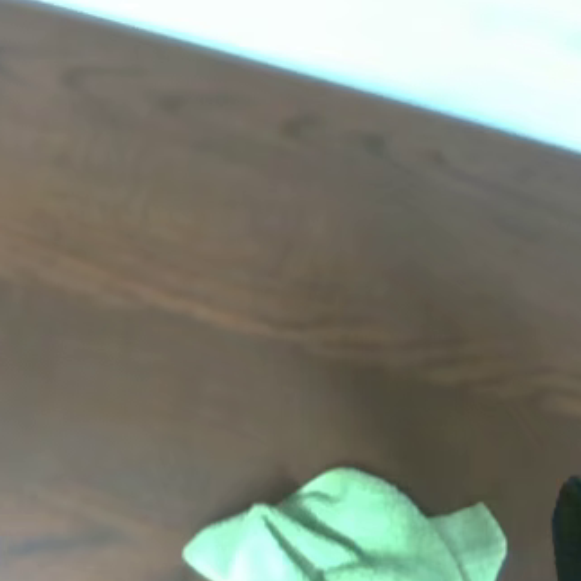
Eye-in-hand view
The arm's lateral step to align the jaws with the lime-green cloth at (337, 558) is 1.9 inches to the right.
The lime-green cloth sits 15.6 inches from the camera.
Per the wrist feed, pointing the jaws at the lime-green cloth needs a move down.
